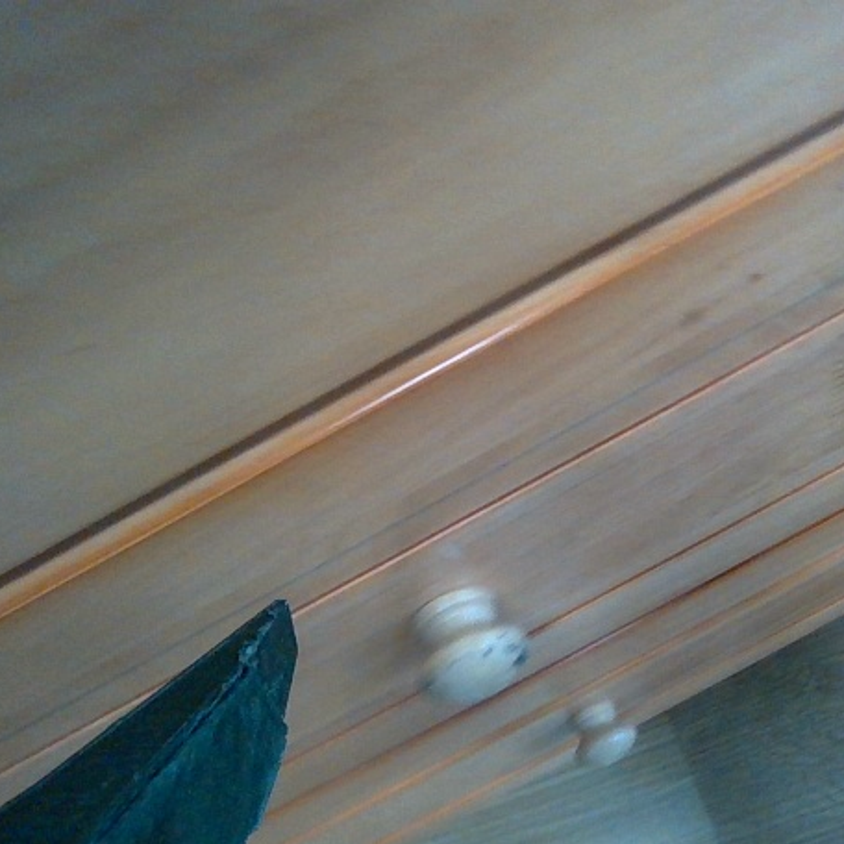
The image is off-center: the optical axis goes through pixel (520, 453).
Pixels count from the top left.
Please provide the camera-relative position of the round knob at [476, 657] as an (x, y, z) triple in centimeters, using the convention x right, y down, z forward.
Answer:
-1.0, 4.3, 15.4
